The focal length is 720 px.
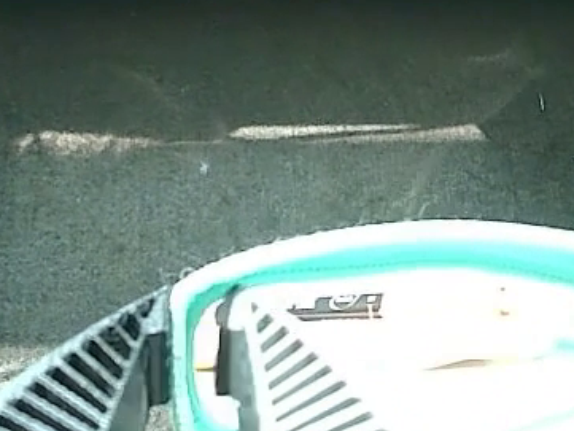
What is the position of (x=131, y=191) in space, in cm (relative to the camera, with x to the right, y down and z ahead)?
(-7.4, -1.1, 33.8)

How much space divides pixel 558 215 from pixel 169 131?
0.187 meters

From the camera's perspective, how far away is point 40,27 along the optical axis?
0.366m

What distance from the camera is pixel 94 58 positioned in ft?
1.185

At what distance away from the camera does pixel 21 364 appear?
1.016 ft

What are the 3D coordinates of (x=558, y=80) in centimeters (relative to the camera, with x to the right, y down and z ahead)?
(13.3, -6.6, 36.3)

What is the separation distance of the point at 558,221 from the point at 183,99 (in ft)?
0.612

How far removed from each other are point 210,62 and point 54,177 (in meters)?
0.097

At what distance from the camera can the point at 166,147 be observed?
0.346 metres

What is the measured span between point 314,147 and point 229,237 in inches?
2.40

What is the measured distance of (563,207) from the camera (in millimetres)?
342

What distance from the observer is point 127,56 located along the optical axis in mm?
362

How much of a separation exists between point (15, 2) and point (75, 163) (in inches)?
3.95

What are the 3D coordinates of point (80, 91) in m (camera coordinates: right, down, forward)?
(-0.104, -0.062, 0.355)

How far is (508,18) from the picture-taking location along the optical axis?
0.374 metres

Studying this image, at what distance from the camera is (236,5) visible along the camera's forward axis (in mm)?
373

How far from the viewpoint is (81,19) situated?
0.368 m

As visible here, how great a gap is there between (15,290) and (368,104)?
0.622ft
